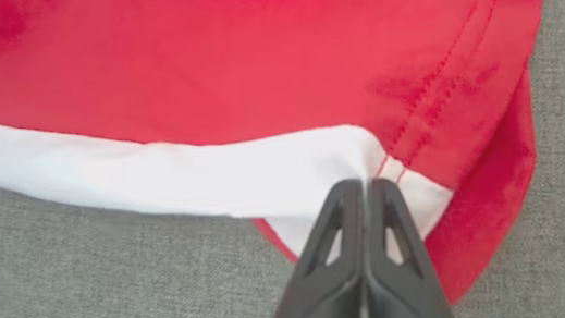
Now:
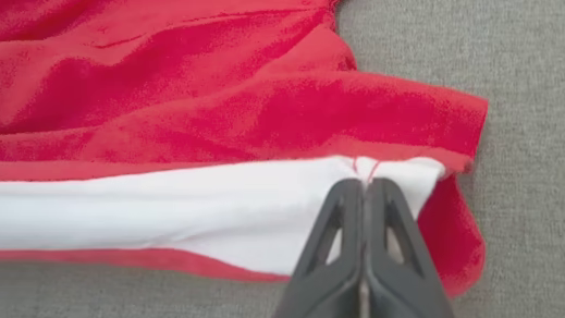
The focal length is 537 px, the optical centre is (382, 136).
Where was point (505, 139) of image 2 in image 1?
out of view
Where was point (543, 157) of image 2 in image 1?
out of view
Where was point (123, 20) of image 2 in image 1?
out of view
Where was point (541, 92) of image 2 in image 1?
out of view
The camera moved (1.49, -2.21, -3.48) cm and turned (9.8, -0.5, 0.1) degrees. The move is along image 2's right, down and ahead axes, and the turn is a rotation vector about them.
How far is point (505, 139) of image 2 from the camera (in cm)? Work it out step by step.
Same point in image 1: out of view, so can't triangulate
Depth by eye: about 20.0 cm
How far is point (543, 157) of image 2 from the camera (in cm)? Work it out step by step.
Same point in image 1: out of view, so can't triangulate
Depth by eye: about 19.4 cm
